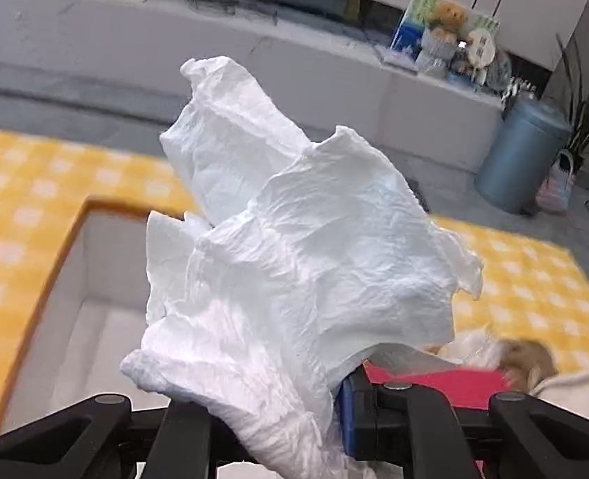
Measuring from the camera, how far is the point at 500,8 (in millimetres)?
1729

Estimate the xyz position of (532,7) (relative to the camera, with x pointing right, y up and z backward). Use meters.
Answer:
(0.914, 0.905, -1.721)

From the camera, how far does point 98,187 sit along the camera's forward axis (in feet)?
1.803

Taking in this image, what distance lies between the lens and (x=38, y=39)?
1497 millimetres

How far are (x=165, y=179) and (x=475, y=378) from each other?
1.374 ft

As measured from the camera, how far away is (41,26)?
1.471 m

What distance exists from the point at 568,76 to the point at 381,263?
212.4 cm

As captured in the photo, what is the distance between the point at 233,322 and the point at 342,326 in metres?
0.023

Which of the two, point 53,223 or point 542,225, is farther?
point 542,225

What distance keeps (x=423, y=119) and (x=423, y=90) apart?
0.355ft

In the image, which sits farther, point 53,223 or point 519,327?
point 519,327

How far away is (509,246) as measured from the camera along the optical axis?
0.722 m

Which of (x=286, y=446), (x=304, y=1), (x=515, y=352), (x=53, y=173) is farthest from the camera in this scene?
(x=304, y=1)

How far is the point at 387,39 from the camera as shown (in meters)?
1.825

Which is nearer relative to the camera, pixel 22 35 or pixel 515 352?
pixel 515 352

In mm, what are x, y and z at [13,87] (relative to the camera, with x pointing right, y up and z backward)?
(-897, 481, -1431)

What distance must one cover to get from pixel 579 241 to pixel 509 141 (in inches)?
19.17

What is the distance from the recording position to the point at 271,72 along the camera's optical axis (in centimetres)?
163.6

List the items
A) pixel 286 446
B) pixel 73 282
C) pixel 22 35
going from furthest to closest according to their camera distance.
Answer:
1. pixel 22 35
2. pixel 73 282
3. pixel 286 446

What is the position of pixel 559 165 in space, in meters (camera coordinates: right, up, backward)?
(1.034, 0.292, -1.835)

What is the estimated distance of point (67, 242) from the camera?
1.108 ft

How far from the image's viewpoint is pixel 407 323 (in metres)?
0.114

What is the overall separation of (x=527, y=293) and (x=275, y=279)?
615 mm
